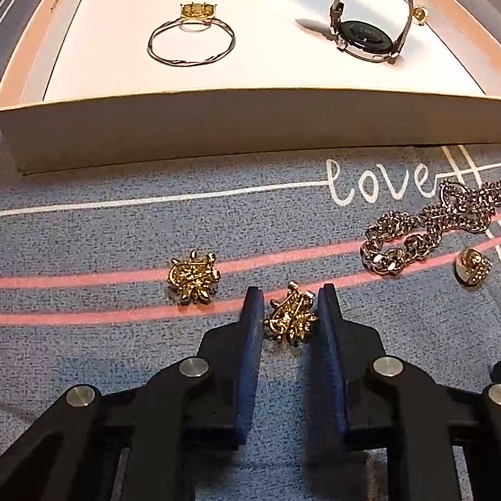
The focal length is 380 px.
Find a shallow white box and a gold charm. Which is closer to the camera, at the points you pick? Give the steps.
Shallow white box: pixel (69, 65), depth ~ 17.7 cm
Gold charm: pixel (195, 278), depth ~ 12.3 cm
Comparison: 12.3 < 17.7
Answer: gold charm
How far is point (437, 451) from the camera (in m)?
0.052
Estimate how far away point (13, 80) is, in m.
0.123
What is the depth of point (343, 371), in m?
0.080
